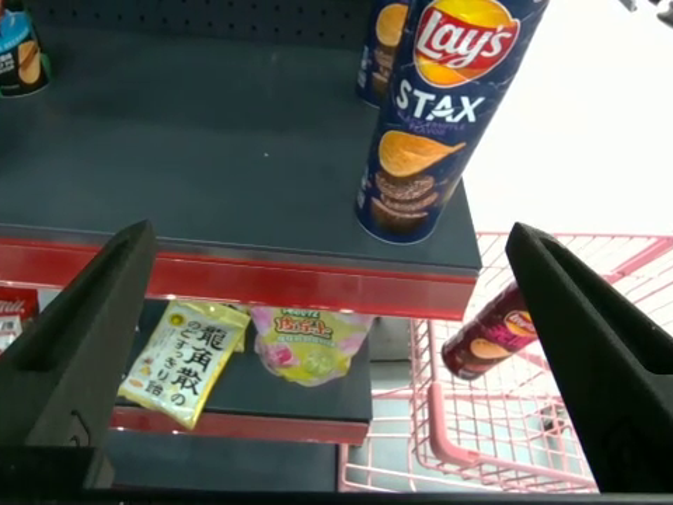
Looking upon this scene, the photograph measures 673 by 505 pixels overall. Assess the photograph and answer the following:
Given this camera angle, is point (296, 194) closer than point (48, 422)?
No

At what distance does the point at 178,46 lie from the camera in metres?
0.492

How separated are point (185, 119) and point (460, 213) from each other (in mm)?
255

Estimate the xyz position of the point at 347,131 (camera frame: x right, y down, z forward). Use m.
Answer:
(0.010, -0.112, 0.434)

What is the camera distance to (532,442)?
3.760ft

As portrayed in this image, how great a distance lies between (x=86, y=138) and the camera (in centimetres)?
38.7

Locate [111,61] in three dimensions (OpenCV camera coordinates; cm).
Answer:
(-23.1, -19.7, 46.3)

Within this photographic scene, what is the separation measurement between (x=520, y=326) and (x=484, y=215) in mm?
1197

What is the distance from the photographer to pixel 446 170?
29.5 centimetres

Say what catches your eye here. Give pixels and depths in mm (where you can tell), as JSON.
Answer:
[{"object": "maroon can", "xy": [480, 344], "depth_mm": 584}, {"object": "cart", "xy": [669, 286]}]

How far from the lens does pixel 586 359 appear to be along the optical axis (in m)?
0.099

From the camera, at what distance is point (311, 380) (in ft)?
2.260

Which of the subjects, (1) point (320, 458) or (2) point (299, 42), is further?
(1) point (320, 458)

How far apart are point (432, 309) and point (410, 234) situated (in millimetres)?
61

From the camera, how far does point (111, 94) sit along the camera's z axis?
0.428m

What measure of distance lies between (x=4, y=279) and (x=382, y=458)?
3.126ft

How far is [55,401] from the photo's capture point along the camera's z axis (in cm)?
7.1

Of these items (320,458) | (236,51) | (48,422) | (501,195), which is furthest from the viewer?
(501,195)
